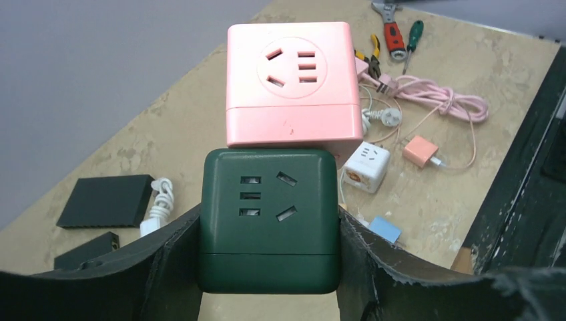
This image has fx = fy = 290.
Give the 3D coordinates of the dark green cube socket relative to the camera origin, in inches, with the axis convention x right, y down, z forward.
Answer:
(-0.3, 0.8, 4.3)
